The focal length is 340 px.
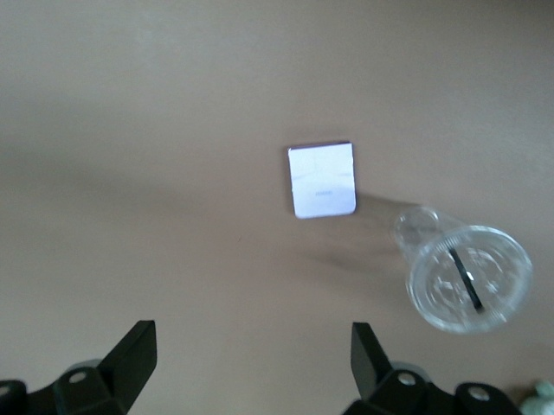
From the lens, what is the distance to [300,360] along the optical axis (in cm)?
48.5

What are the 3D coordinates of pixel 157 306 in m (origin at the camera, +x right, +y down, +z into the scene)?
(-0.174, 0.141, 0.480)

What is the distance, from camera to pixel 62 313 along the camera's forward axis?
0.496 metres

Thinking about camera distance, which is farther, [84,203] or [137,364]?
[84,203]

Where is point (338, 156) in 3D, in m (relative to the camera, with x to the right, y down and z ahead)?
(0.069, -0.062, 0.394)

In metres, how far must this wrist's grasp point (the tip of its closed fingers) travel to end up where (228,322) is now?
0.336

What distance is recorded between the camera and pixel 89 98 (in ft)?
1.341

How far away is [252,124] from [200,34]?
11.6cm

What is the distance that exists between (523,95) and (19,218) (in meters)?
0.654

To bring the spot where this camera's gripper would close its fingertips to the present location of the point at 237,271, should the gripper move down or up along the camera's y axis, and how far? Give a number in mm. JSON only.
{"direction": "down", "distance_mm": 26}

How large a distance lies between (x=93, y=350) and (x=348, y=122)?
1.642ft

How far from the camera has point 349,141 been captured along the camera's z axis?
40.0cm

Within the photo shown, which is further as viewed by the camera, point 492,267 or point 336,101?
point 336,101

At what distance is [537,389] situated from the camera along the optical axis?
1.519ft

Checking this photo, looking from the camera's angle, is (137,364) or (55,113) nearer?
(137,364)

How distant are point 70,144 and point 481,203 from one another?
0.521 metres

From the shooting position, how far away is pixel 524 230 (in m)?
0.411

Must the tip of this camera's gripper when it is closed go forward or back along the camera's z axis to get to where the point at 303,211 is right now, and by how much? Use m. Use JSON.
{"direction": "forward", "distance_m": 0.250}

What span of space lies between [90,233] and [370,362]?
0.449m

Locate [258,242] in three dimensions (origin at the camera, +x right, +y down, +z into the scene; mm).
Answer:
(-27, 44, 442)

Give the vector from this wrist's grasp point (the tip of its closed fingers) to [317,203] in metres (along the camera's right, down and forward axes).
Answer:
(0.057, -0.066, 0.246)

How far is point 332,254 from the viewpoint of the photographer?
0.439m

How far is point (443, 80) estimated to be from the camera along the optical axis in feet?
1.228

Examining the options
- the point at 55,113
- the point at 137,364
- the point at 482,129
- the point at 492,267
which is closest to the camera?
the point at 137,364

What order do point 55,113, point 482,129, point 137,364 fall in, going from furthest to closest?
point 55,113 → point 482,129 → point 137,364

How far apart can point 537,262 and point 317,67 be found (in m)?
0.367

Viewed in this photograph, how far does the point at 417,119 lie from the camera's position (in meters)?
0.387
